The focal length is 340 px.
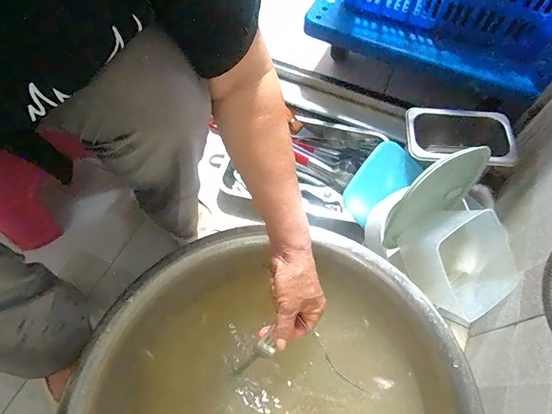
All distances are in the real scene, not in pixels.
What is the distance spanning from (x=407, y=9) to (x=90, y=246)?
0.714 m

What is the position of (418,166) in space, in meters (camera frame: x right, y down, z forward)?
(0.230, -0.065, 0.543)

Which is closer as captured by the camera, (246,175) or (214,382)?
(246,175)

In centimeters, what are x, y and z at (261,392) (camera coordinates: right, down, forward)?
(-1.8, 24.4, 45.5)

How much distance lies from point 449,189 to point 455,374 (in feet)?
0.810

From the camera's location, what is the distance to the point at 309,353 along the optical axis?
465mm

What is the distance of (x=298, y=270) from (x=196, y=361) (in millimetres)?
209

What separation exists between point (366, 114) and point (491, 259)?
366 millimetres

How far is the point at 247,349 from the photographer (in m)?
0.478

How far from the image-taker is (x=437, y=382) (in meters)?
0.411

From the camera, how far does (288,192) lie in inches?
15.54

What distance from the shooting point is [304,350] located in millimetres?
467

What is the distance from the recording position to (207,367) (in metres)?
0.476

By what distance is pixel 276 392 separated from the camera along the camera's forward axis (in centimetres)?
45.2

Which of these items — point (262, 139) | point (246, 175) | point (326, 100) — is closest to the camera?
point (262, 139)

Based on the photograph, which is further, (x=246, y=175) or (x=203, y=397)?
(x=203, y=397)

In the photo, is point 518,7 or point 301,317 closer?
point 301,317

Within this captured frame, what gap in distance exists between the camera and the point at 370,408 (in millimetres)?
443

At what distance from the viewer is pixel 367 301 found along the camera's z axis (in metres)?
0.481

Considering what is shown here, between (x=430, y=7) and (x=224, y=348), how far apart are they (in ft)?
2.144

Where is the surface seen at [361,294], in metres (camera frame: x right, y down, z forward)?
(0.122, 0.125, 0.485)

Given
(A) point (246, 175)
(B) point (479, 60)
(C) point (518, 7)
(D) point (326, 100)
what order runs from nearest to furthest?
1. (A) point (246, 175)
2. (C) point (518, 7)
3. (B) point (479, 60)
4. (D) point (326, 100)

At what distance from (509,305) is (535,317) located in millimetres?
48
